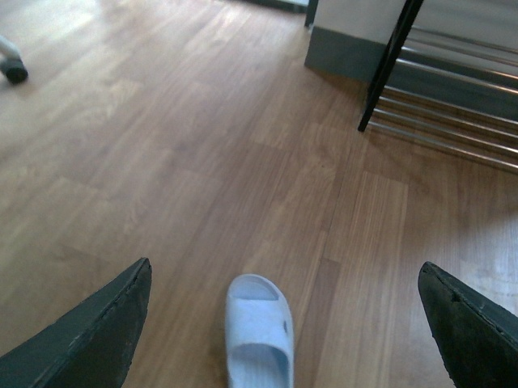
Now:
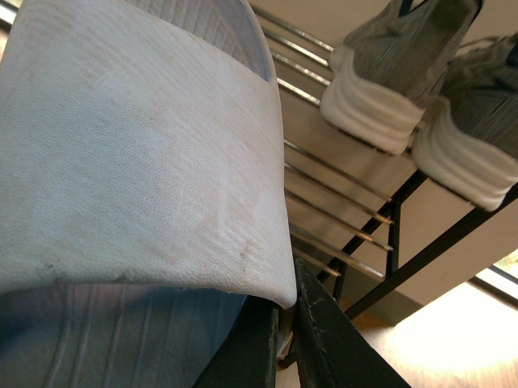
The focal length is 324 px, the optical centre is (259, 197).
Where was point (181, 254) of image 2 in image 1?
moved
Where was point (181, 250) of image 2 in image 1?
moved
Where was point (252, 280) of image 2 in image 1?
moved
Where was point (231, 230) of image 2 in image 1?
moved
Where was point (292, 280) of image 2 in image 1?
on the gripper
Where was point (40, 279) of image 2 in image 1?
moved
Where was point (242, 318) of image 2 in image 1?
on the gripper
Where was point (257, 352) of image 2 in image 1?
on the gripper
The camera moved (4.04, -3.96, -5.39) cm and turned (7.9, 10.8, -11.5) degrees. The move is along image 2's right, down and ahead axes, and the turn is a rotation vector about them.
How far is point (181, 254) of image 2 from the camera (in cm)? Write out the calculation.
Match in image 1: it moved, so can't triangulate
Estimated depth ≈ 6.0 cm
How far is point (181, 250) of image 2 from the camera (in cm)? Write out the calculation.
Match in image 1: it moved, so can't triangulate
Estimated depth ≈ 6.0 cm
